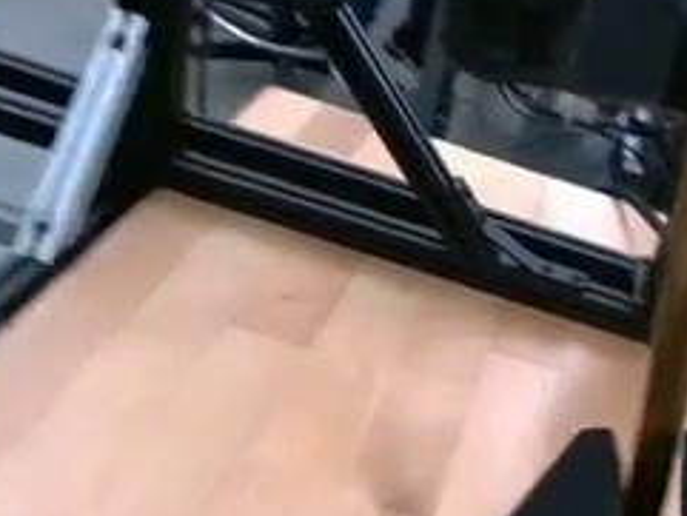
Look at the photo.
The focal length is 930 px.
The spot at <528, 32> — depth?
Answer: ~15.4 centimetres
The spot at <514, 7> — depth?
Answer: ~15.5 centimetres
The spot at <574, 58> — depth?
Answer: ~12.9 centimetres
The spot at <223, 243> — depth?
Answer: ~60.4 centimetres
